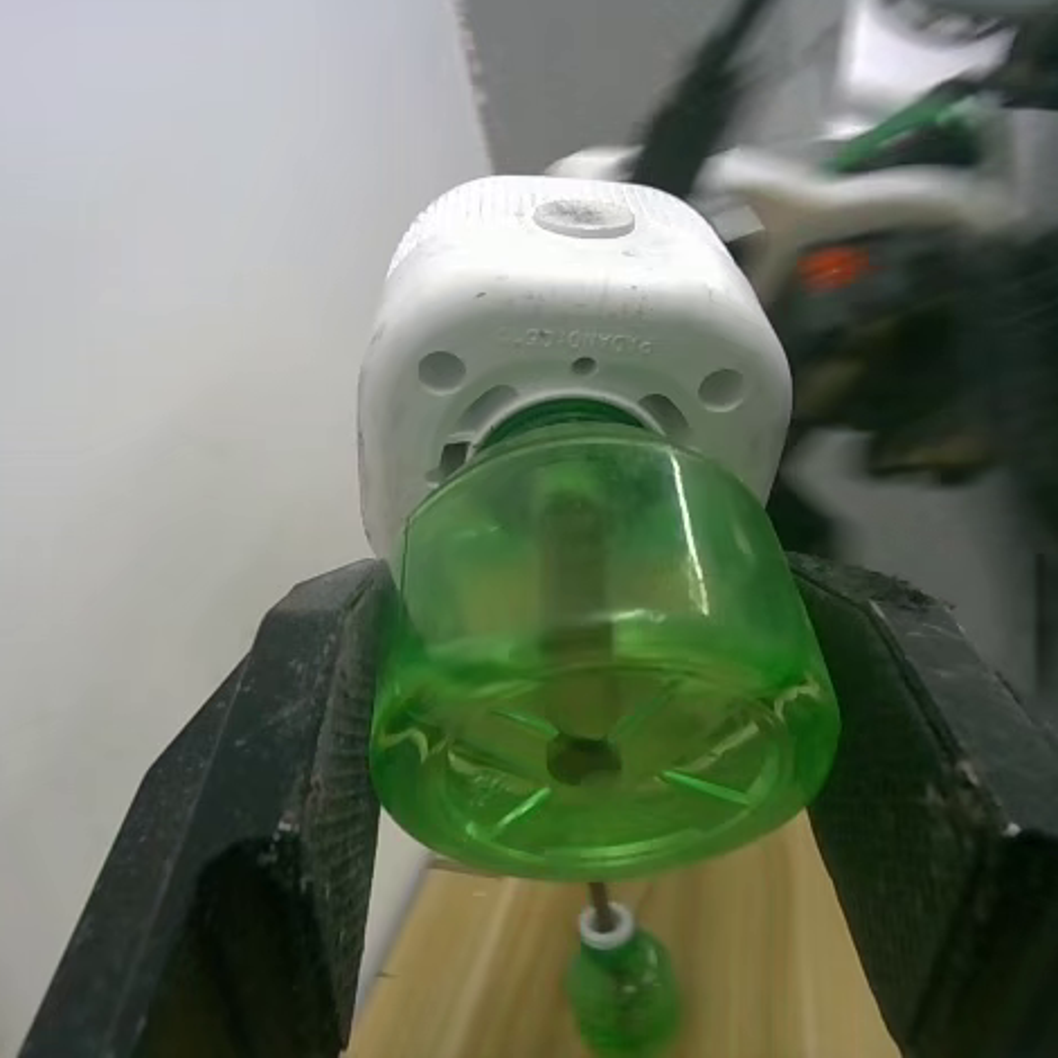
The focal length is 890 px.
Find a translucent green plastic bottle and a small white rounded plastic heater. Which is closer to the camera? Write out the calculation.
Translucent green plastic bottle: pixel (597, 656), depth ≈ 7.0 cm
Small white rounded plastic heater: pixel (566, 341), depth ≈ 9.7 cm
Compare the depths: 7.0 < 9.7
Closer: translucent green plastic bottle
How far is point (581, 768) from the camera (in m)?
0.079
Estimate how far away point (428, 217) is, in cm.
11.4
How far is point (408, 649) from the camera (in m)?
0.077
